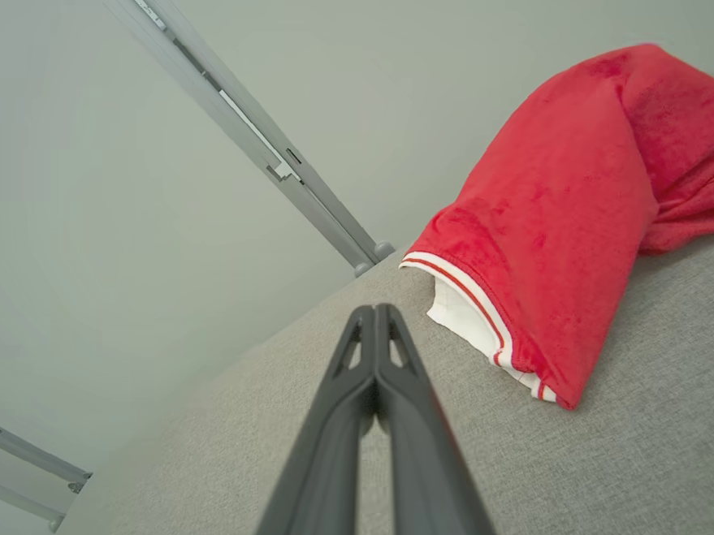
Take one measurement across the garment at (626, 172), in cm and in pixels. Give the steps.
Real size ≈ 20.5 cm
Edges: (487, 354), (704, 73)
Size in pixels = sqrt((704 - 487)^2 + (354 - 73)^2) = 355 px
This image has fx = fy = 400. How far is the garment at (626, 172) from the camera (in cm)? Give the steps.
Depth = focal length * real size / size in pixels = 400 * 20.5 / 355 = 23.1 cm
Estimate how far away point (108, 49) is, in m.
0.598
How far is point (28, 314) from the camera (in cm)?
78.6
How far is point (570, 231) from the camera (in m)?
0.227
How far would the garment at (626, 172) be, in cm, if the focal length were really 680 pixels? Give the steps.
Depth = focal length * real size / size in pixels = 680 * 20.5 / 355 = 39.3 cm
